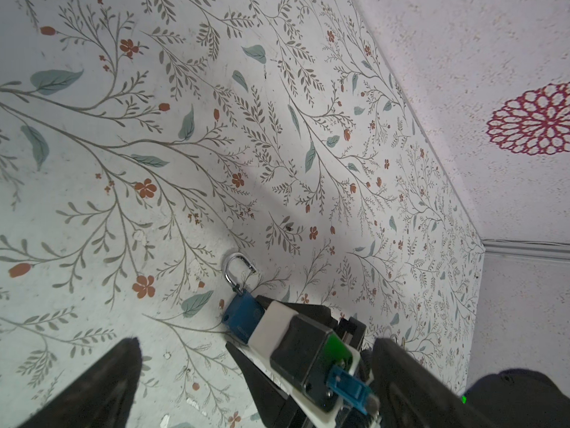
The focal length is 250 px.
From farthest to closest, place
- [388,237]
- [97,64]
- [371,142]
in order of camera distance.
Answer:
[388,237]
[371,142]
[97,64]

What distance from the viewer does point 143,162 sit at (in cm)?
19.4

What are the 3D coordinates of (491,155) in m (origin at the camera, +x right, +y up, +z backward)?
(0.457, 0.124, -0.617)

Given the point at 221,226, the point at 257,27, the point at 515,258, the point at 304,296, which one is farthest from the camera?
the point at 515,258

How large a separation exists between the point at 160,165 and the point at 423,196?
52.7cm

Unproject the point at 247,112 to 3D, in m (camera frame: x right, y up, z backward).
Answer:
(-0.042, 0.102, -0.262)

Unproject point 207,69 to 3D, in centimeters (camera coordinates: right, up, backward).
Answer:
(-7.6, 13.0, -23.1)

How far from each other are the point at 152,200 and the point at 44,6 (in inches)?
5.61

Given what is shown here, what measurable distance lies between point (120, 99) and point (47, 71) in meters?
0.05

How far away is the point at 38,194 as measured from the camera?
0.491 ft

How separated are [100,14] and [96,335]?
0.750 ft

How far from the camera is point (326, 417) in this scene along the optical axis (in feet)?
0.44

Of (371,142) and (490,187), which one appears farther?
(490,187)

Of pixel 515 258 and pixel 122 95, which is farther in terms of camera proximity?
pixel 515 258

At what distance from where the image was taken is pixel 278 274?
0.29 meters

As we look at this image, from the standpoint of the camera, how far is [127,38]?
18.5 cm

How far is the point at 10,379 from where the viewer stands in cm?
14.2

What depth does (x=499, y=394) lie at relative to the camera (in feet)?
0.44

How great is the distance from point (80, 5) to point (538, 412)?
349 mm

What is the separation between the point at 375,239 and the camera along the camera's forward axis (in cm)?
43.2

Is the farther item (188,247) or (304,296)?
(304,296)

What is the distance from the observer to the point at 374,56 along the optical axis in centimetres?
42.9

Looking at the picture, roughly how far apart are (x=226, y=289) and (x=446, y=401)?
0.679ft
